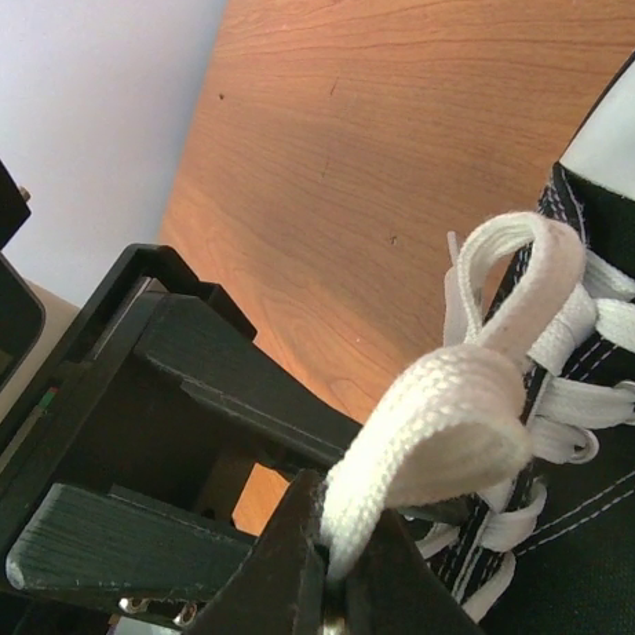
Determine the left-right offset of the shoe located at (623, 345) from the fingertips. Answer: Should be 58 mm right.
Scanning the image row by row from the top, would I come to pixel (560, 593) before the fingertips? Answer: No.
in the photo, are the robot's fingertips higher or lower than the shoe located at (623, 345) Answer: In the photo, the robot's fingertips appear lower than the shoe located at (623, 345).
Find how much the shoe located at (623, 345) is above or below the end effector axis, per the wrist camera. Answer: 17 mm up in the tool frame.
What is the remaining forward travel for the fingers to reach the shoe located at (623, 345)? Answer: 24 mm or so.
